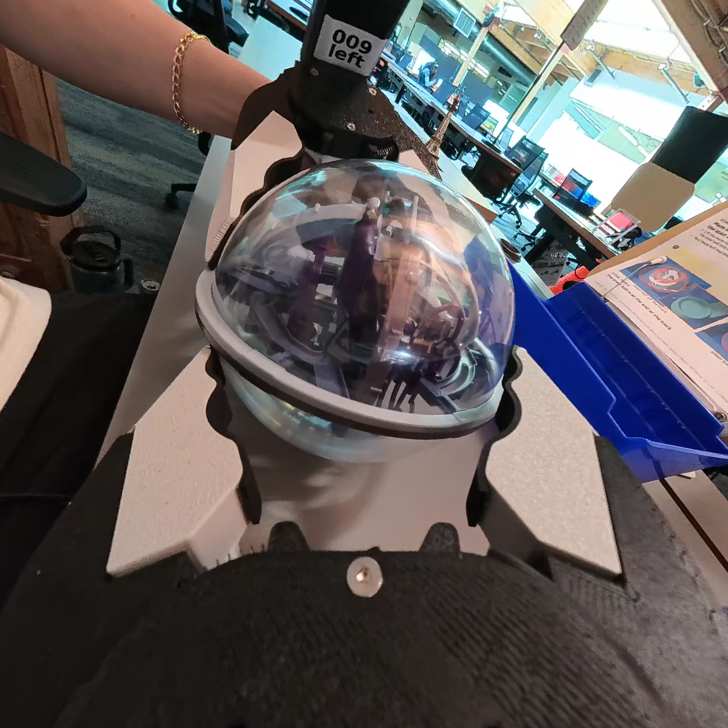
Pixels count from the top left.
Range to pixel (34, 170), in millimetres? I'd say 285 mm.
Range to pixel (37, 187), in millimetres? I'd say 278 mm.
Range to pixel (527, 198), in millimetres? I'd say 4843 mm.
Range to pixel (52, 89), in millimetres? I'd say 624 mm.
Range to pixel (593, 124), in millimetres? I'd say 4889 mm.
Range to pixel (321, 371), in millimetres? I'd say 104 mm.
